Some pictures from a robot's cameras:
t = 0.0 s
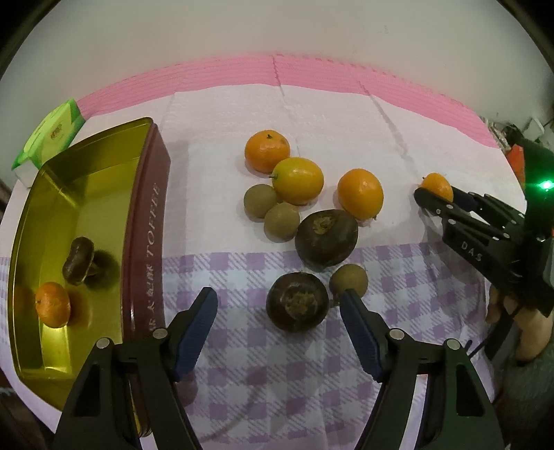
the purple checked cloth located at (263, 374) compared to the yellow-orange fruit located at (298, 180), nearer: purple checked cloth
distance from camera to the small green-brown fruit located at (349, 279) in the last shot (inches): 5.0
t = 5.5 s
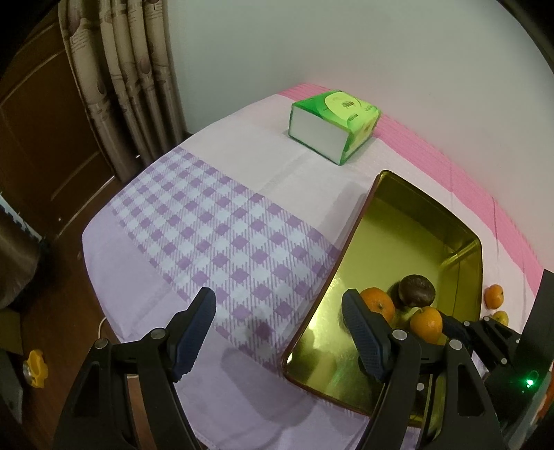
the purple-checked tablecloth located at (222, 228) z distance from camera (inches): 8.4
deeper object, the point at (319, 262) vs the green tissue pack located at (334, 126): green tissue pack located at (334, 126)
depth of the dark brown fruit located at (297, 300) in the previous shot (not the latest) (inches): 4.6
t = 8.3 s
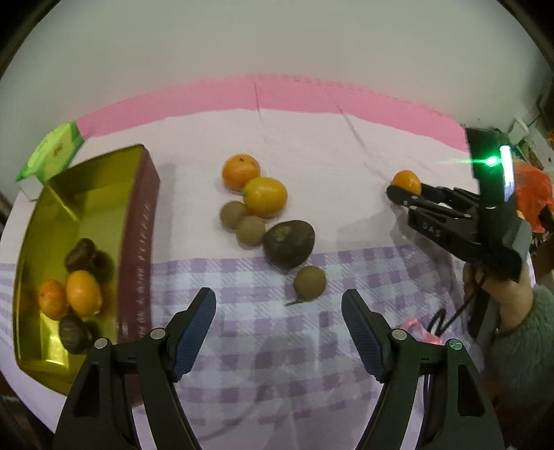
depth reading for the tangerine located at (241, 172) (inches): 7.5
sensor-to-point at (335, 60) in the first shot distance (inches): 12.3
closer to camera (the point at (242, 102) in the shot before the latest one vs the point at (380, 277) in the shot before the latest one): point at (380, 277) in the shot before the latest one
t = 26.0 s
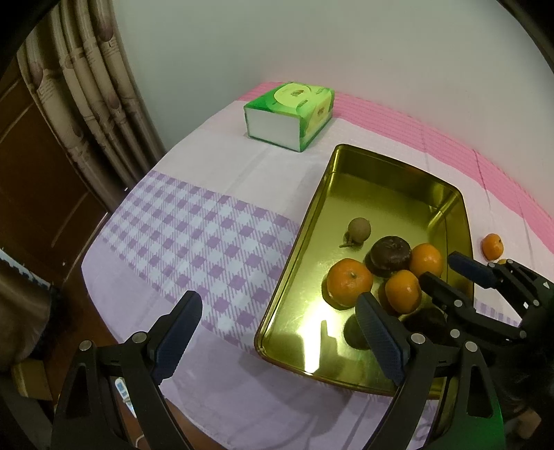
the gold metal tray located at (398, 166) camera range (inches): 8.4
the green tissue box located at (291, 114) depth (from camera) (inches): 9.7
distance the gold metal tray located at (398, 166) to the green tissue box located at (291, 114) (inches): 5.9
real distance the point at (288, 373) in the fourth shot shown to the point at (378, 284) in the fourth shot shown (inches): 4.7
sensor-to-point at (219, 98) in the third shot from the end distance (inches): 26.2
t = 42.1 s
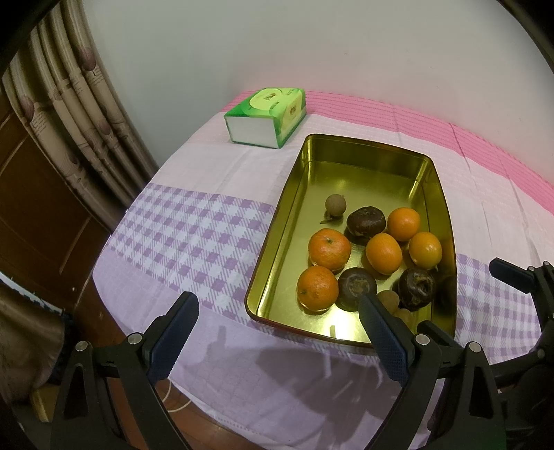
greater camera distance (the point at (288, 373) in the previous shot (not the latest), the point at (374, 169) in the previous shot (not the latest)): point at (374, 169) in the previous shot (not the latest)
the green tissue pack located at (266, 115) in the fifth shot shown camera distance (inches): 10.9
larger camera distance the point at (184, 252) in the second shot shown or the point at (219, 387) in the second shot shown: point at (184, 252) in the second shot shown
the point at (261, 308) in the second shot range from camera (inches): 6.9
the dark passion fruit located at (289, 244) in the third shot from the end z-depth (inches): 6.2
